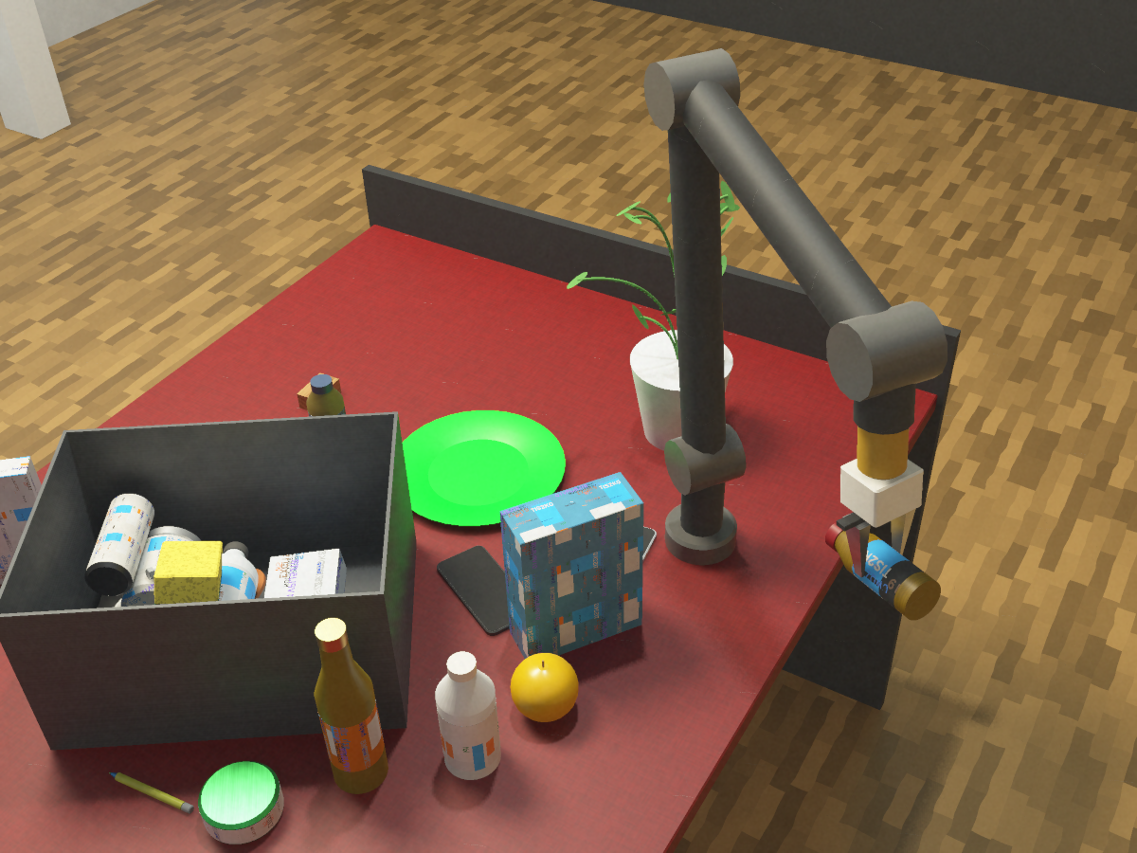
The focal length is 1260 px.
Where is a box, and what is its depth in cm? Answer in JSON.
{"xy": [574, 566], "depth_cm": 142.5}
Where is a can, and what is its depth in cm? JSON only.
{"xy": [241, 802], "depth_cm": 132.0}
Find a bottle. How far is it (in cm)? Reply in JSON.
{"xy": [348, 714], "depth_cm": 128.0}
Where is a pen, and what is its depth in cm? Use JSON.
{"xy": [153, 792], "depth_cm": 136.3}
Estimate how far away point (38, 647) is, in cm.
131.4
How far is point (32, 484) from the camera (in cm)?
154.2
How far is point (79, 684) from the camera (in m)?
1.354
